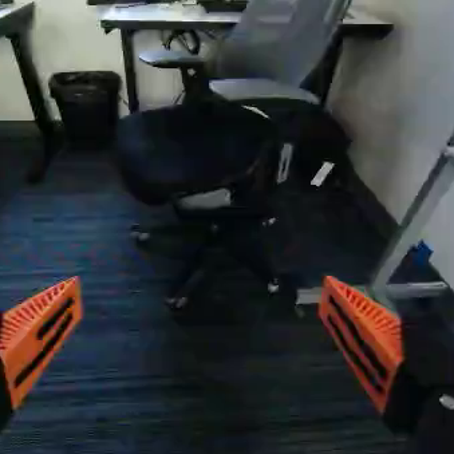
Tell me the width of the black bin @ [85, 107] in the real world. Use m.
Around 0.34 metres across.
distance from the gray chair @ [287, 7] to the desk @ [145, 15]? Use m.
~0.74 metres
